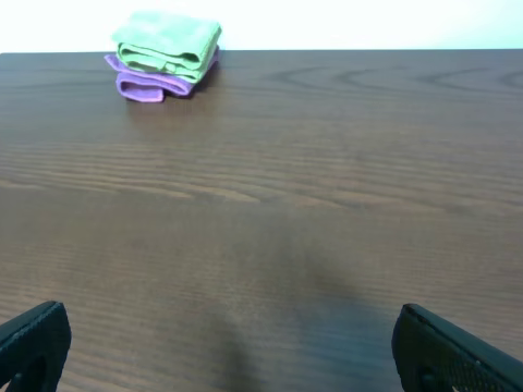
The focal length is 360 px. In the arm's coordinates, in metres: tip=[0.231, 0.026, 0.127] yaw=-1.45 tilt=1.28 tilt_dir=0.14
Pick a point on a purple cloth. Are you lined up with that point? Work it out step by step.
Purple cloth: pixel (142, 86)
Spot straight below the gripper: below the picture
Offset right in the picture ≈ -0.121 m
Offset up in the picture ≈ 0.395 m
Picture right, in the arm's axes = (cos(yaw), sin(yaw)) = (cos(-1.45), sin(-1.45)) = (0.121, -0.993)
Picture up, in the arm's axes = (-sin(yaw), cos(yaw)) = (0.993, 0.121)
Move = offset right × picture right + offset up × picture up = -0.121 × (0.121, -0.993) + 0.395 × (0.993, 0.121) = (0.378, 0.168) m
New position = tip + move = (0.231, 0.026) + (0.378, 0.168) = (0.609, 0.194) m
Length of the move = √(0.378² + 0.168²) = 0.414 m
Lined up (within 0.02 m)? 0.414 ≥ 0.02, so no
